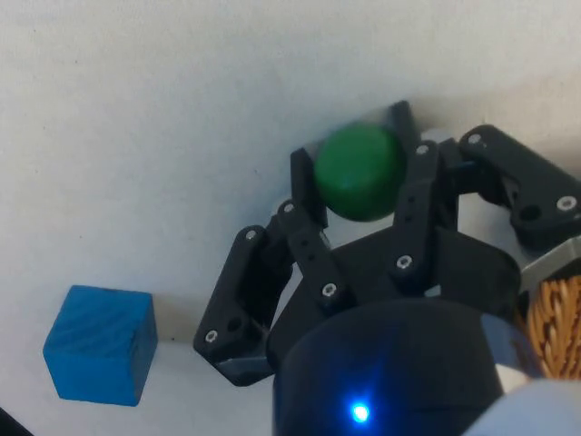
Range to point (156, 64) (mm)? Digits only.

241

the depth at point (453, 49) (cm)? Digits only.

22.7

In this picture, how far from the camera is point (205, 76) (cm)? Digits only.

24.3

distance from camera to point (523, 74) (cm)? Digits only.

23.2

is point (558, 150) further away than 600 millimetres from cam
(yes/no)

no

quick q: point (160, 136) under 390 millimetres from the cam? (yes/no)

yes

